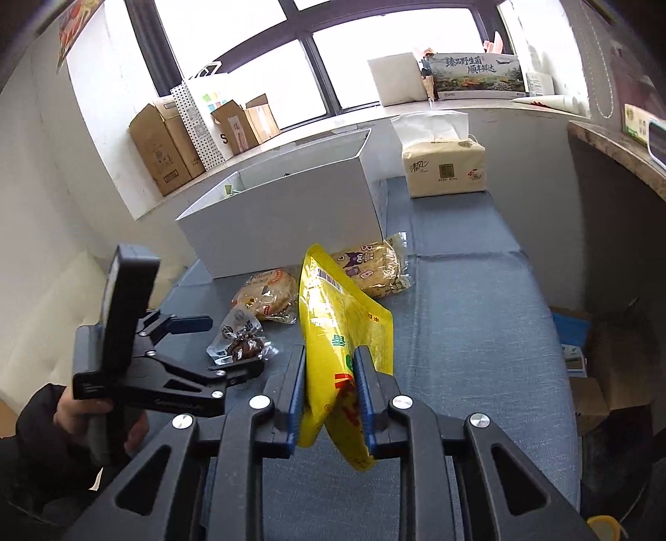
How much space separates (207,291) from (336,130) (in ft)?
1.31

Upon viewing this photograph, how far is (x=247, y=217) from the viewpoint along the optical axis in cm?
30.3

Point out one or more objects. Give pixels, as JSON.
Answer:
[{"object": "glossy yellow plastic pouch", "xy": [348, 333]}]

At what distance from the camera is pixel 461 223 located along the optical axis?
29.4cm

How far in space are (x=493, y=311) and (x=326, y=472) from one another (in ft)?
0.61

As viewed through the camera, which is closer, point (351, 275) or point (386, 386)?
point (386, 386)

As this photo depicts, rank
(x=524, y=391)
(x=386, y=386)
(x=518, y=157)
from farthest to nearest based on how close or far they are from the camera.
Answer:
(x=518, y=157)
(x=524, y=391)
(x=386, y=386)

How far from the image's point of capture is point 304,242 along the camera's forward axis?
1.032 ft

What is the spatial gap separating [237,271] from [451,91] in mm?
754

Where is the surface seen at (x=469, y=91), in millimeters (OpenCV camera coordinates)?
(413, -574, 497)

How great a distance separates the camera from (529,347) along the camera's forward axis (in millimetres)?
152

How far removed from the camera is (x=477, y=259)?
0.24 meters

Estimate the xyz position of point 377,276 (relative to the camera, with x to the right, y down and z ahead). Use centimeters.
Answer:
(4.8, -1.1, 24.9)

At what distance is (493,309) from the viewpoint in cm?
19.1

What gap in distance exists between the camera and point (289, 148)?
502 millimetres

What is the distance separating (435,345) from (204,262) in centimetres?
35.5

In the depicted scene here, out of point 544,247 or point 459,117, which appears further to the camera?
point 544,247

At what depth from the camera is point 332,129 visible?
0.46 m
